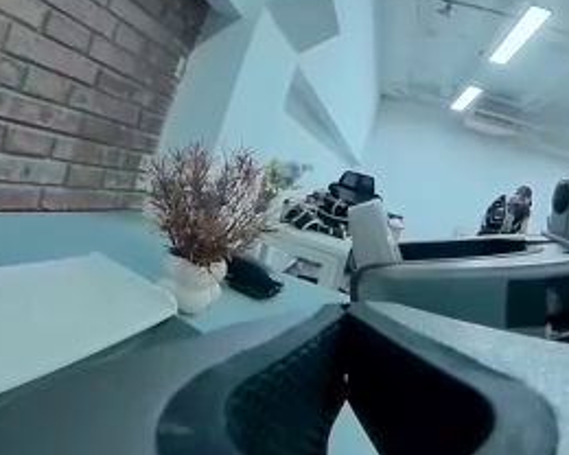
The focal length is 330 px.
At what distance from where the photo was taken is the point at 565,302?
0.331 ft

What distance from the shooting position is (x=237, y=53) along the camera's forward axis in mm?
904

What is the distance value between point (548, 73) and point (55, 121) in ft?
15.175

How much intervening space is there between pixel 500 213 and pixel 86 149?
316.8cm

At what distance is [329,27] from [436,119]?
4.119 meters

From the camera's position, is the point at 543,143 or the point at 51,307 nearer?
the point at 51,307

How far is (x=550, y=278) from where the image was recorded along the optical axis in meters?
0.100

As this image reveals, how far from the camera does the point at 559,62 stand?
2635 millimetres

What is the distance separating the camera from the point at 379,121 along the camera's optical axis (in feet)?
15.220

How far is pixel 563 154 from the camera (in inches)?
165.87

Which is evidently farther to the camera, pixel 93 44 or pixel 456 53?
pixel 456 53

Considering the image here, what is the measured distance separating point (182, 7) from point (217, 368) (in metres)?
1.030

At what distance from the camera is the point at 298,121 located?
2.284 metres

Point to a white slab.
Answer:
(29, 322)

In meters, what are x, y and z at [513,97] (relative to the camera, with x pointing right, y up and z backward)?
(3.371, 1.800, -3.898)

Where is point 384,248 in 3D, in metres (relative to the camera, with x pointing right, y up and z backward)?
(0.043, -0.010, -0.143)

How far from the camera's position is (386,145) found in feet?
15.144

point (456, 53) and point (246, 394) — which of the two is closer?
point (246, 394)
